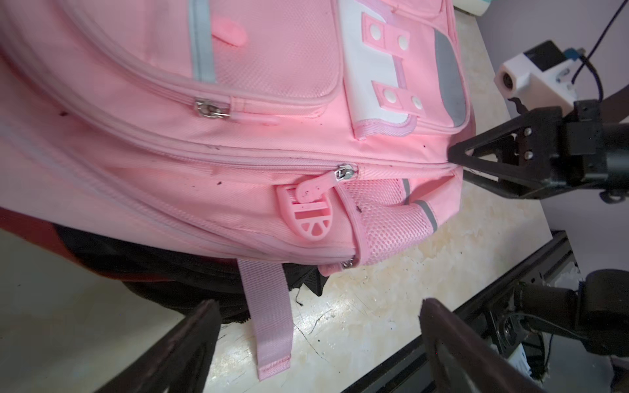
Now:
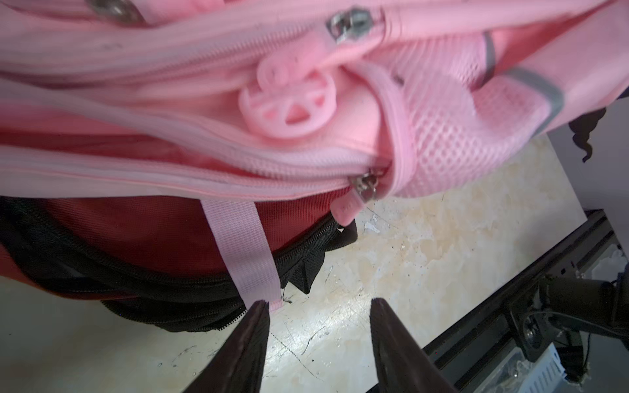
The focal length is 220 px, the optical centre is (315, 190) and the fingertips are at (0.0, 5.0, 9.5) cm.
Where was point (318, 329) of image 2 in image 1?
[326, 312]
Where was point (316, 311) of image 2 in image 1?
[325, 294]
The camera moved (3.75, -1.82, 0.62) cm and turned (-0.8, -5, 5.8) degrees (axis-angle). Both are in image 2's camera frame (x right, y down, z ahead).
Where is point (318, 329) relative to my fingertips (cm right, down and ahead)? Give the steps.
In image 1: (326, 312)
Lens distortion: small
Without the rotation = (326, 312) rotated by (0.8, 5, -5.8) degrees = (357, 307)
Disparity in x = 357 - 318 = 39 px
Pixels from centre = 357 - 315 = 42 px
Depth = (focal length * move right - pixels from centre * move ahead) / disparity = (220 * 3.75 - 42 * 0.62) / 39 = (825 - 26.04) / 39 = 798.96 / 39 = 20.5 cm
Right of the camera ≈ 0.3 cm
Down from the camera ≈ 12.2 cm
Offset = (right, down, depth) - fingertips = (0.3, 12.2, 20.5) - (0.0, 5.0, 9.5) = (0.3, 7.2, 11.0) cm
Would the fingertips close on that exact spot? no
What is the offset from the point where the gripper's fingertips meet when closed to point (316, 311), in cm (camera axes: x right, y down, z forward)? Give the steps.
In image 1: (325, 294)
Lens distortion: small
Without the rotation = (325, 294) rotated by (0.8, 5, -5.8) degrees = (355, 289)
Disparity in x = 355 - 316 = 39 px
Pixels from centre = 355 - 315 = 40 px
Depth = (focal length * move right - pixels from centre * move ahead) / disparity = (220 * 3.75 - 40 * 0.62) / 39 = (825 - 24.8) / 39 = 800.2 / 39 = 20.5 cm
Right of the camera ≈ 0.1 cm
Down from the camera ≈ 10.6 cm
Offset = (right, down, depth) - fingertips = (0.1, 10.6, 20.5) - (0.0, 5.0, 9.5) = (0.1, 5.6, 11.0) cm
Would the fingertips close on that exact spot? no
